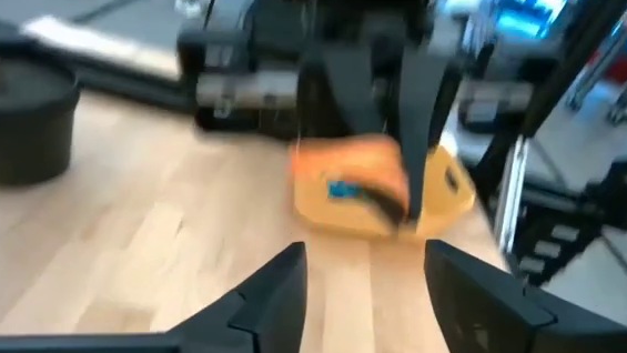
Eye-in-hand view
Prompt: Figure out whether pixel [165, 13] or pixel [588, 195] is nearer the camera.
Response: pixel [588, 195]

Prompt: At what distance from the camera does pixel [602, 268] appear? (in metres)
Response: 1.862

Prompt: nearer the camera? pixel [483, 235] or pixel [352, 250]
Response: pixel [352, 250]

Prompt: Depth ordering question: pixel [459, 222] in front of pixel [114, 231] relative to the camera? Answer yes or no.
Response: no

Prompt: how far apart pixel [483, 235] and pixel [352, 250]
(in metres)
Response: 0.204

